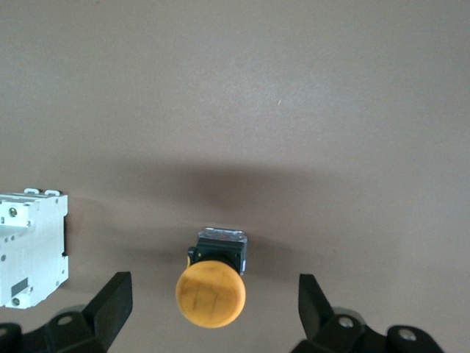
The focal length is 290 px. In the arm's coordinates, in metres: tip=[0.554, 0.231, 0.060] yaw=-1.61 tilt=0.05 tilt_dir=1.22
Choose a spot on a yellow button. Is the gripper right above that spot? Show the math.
Yellow button: at (211, 293)
Where the gripper would land: (218, 281)
Gap right in the image ≈ -0.003 m
Gap up in the image ≈ -0.002 m
Image right, in the arm's axes = (cos(yaw), sin(yaw)) = (cos(-1.61), sin(-1.61)) = (-0.039, -0.999)
Image up, in the arm's axes = (-sin(yaw), cos(yaw)) = (0.999, -0.039)
Move = gap right * image right + gap up * image up = -0.003 * (-0.039, -0.999) + (-0.002) * (0.999, -0.039) = (-0.002, 0.003) m
Target = tip + move = (0.554, 0.231) + (-0.002, 0.003) = (0.552, 0.234) m
Length of the move = sqrt((-0.002)^2 + 0.003^2) = 0.004 m
Lined up (within 0.02 m)? 0.004 < 0.02, so yes
